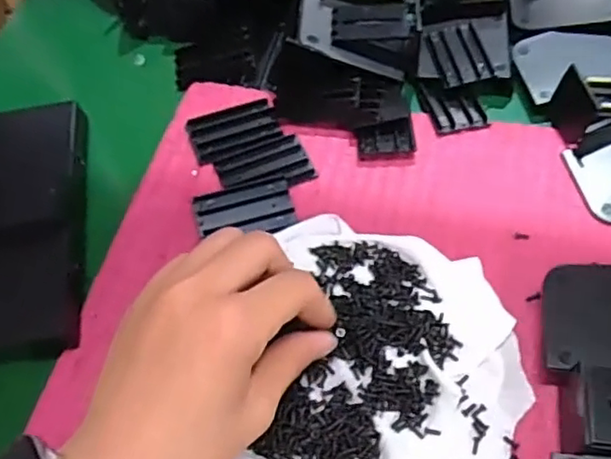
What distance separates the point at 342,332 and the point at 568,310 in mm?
114

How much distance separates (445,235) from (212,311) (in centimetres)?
16.2

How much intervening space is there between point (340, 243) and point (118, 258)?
0.405ft

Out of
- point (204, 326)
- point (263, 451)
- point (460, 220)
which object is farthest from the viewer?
point (460, 220)

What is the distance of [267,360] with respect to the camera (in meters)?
0.272

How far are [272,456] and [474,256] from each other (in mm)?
152

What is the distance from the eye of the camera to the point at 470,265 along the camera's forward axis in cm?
33.2

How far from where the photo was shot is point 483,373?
0.296 metres

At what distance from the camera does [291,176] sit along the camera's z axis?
0.372 meters

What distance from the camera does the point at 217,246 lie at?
0.903 feet

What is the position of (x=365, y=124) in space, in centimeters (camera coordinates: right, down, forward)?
(3.7, -6.3, 38.5)

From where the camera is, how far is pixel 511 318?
31.0 centimetres

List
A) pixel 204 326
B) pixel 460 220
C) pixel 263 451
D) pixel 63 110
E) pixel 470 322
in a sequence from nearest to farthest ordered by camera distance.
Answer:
pixel 204 326 < pixel 263 451 < pixel 470 322 < pixel 460 220 < pixel 63 110

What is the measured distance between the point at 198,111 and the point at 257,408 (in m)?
0.218

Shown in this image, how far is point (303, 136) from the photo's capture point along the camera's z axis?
394mm

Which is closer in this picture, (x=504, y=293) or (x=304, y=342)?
(x=304, y=342)

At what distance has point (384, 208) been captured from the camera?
363 millimetres

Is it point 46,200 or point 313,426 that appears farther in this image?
point 46,200

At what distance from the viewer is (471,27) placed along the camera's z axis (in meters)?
0.428

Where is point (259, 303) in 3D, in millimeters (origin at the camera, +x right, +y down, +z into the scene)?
(-18, 29, 243)

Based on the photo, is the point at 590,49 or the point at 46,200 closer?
the point at 46,200

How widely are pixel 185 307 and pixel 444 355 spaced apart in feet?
0.444

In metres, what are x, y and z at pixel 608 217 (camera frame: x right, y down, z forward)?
(0.174, -0.008, 0.343)
